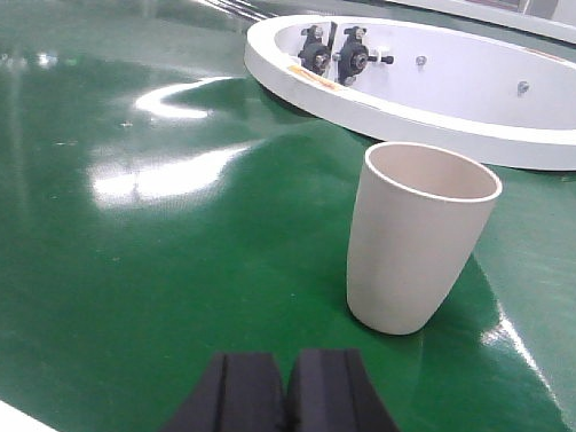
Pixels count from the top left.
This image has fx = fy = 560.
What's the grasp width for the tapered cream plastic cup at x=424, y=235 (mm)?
69 millimetres.
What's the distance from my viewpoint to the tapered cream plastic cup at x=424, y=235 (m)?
0.298 metres.
